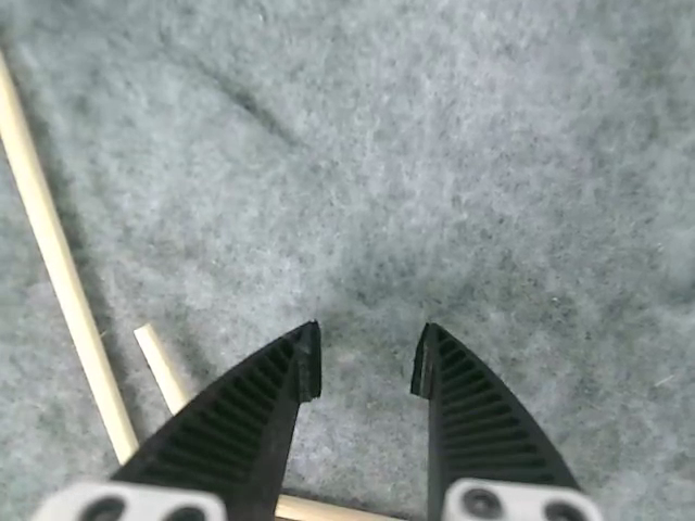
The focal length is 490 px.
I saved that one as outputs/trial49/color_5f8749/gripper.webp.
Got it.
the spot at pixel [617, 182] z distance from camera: 12.4 centimeters
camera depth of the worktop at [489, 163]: 12.2 centimeters
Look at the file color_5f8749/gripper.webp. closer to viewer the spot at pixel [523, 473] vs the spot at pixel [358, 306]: The spot at pixel [523, 473]
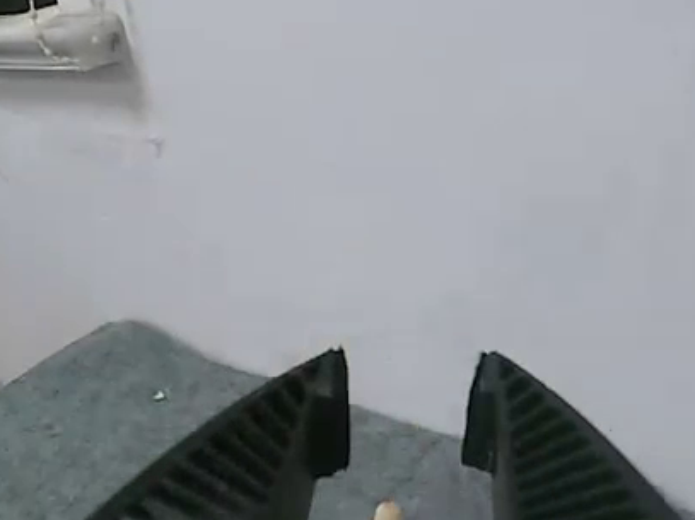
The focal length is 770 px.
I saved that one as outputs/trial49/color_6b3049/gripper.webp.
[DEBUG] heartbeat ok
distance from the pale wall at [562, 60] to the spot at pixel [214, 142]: 24.4 centimeters
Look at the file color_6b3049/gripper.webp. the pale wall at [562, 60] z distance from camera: 33.9 centimeters
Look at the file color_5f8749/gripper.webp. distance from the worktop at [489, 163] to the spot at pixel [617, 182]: 3.3 centimeters
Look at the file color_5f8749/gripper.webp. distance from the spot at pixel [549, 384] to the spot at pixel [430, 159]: 7.0 centimeters
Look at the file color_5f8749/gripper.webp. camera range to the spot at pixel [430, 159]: 12.1 centimeters
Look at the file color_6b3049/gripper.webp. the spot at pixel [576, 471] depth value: 9.5 centimeters
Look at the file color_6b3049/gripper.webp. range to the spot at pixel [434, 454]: 51.4 centimeters
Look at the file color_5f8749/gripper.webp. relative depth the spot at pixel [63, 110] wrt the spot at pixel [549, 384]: -2.0 centimeters
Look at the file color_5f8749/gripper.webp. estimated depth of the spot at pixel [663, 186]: 12.5 centimeters
